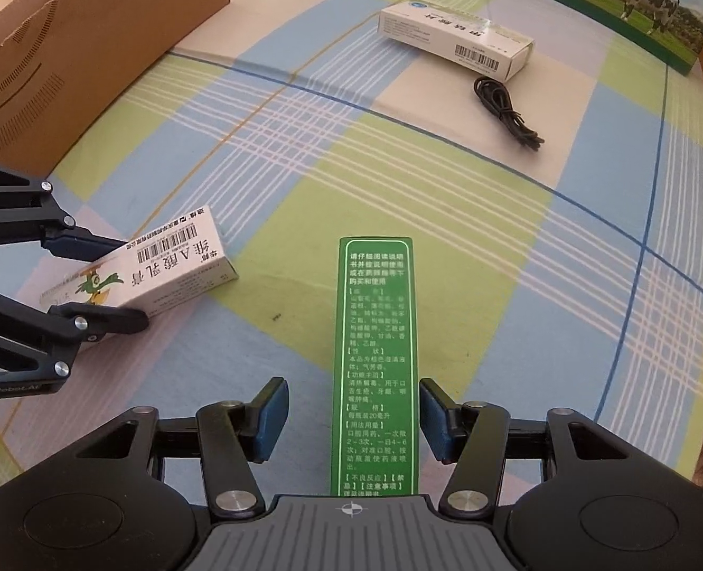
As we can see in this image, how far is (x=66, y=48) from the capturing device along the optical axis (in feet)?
0.708

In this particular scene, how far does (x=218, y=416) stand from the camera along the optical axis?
0.297 ft

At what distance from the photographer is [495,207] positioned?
22.9cm

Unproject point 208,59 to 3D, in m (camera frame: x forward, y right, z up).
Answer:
(0.312, -0.134, 0.213)

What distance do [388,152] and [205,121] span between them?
0.145 metres

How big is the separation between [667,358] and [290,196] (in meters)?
0.259

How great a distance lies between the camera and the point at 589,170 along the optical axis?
0.785 ft

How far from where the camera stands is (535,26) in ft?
1.047

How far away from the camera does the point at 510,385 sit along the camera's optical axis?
0.607 feet

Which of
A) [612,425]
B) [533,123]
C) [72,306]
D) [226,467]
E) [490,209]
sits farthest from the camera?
[533,123]

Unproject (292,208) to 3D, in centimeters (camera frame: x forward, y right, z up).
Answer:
(23.4, -3.6, 4.7)

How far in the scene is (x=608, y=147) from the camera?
0.816ft

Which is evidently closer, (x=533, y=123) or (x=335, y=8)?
(x=533, y=123)

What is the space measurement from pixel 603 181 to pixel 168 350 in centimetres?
30.4

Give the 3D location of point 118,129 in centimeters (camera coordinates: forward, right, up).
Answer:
(28.0, -20.1, 13.5)

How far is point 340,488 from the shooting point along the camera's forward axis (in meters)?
0.106

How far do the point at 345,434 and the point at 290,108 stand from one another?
24.3 centimetres

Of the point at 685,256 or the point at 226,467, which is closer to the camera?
the point at 226,467

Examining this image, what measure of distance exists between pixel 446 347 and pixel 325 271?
0.076 meters

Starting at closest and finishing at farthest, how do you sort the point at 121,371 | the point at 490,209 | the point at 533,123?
the point at 121,371 → the point at 490,209 → the point at 533,123

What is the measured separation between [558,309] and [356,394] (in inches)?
5.63

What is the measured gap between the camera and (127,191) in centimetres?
24.8

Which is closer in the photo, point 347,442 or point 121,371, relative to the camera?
point 347,442
